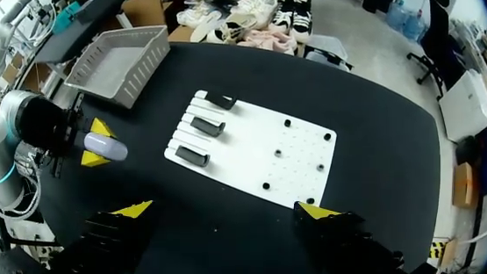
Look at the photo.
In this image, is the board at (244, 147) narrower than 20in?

Yes.

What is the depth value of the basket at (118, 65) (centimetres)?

The estimated depth of the basket at (118, 65) from the camera is 50.8cm.

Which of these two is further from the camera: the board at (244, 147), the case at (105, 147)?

For the board at (244, 147) versus the case at (105, 147), the deeper object is the board.

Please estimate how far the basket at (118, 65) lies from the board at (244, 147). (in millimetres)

In the real scene, the basket at (118, 65) and the board at (244, 147) are separated by 501mm, point to point.

